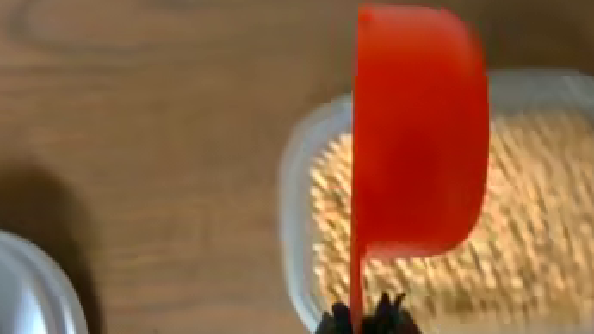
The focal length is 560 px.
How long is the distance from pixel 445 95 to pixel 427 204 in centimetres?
2.0

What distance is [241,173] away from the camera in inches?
13.12

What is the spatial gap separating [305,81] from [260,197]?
2.87 inches

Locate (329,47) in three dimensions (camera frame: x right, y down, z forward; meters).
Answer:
(0.020, -0.072, 0.333)

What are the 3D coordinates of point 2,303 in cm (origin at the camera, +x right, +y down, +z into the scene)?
(-15.5, 7.2, 31.1)

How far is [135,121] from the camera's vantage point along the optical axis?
35.6cm

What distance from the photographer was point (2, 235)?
0.344 metres

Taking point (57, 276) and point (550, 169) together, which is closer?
point (550, 169)

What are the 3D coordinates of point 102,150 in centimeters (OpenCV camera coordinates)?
(-11.9, -1.0, 35.8)

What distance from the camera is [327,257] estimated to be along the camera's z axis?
0.830 feet

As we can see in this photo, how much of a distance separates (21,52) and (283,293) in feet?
0.776

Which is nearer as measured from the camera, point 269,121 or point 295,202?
point 295,202

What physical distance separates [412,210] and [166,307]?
0.262 metres

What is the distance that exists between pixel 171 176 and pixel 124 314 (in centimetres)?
8.4

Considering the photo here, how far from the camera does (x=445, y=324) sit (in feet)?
0.787

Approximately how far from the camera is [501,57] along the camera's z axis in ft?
1.007

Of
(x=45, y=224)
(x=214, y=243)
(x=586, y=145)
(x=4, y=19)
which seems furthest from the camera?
(x=4, y=19)

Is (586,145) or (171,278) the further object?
(171,278)

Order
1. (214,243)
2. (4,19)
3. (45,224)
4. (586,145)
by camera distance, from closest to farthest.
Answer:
(586,145)
(214,243)
(45,224)
(4,19)

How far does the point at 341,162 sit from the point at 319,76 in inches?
3.37

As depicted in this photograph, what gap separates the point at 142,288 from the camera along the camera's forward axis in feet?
1.103

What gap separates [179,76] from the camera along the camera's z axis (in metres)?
0.353

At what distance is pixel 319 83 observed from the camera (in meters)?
0.331
